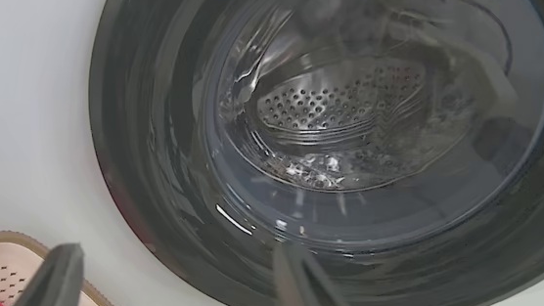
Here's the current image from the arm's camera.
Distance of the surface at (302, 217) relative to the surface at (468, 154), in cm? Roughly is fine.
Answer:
19 centimetres
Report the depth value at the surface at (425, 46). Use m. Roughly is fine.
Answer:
0.51 metres
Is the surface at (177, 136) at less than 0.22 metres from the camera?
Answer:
no
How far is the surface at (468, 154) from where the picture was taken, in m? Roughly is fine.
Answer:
0.55 metres
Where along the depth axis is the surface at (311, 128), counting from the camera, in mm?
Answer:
557 millimetres
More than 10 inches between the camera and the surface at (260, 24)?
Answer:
yes
